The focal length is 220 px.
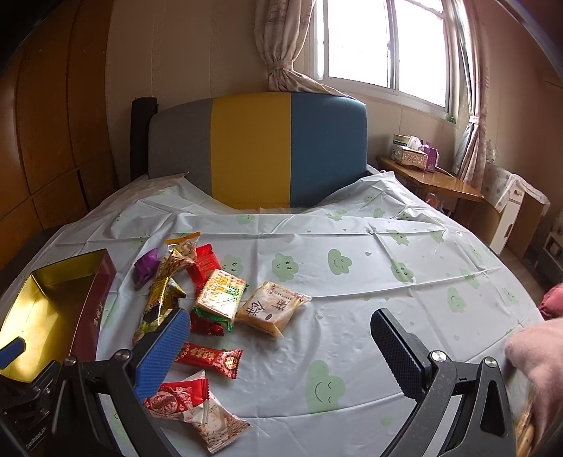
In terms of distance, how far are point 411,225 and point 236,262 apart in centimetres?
44.6

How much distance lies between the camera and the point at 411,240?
1.420 ft

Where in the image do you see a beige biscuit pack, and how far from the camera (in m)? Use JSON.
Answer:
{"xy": [271, 308], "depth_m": 0.262}

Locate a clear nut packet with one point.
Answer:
(215, 425)

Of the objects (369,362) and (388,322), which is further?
(369,362)

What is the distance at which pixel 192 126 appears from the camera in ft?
2.824

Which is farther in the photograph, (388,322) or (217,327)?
(217,327)

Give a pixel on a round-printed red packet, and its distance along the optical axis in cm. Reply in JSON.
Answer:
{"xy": [176, 399], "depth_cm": 14.8}

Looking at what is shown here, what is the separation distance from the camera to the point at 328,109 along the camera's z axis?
2.735 feet

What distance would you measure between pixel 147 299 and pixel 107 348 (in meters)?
0.102

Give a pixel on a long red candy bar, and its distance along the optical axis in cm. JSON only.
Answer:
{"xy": [208, 357], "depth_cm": 20.4}

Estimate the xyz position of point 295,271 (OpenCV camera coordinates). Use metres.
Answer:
(0.026, 0.042, 0.353)

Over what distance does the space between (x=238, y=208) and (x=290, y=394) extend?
91.1 cm

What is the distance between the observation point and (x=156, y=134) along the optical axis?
2.859ft

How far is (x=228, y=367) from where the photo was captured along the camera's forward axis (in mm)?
201

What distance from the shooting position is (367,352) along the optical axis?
0.228 metres

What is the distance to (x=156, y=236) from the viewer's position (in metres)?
0.413

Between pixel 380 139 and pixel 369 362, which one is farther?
pixel 380 139

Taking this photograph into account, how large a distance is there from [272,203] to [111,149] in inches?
49.53

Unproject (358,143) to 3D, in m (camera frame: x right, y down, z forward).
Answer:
(0.365, -0.477, 0.884)

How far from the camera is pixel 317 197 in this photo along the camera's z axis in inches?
38.71
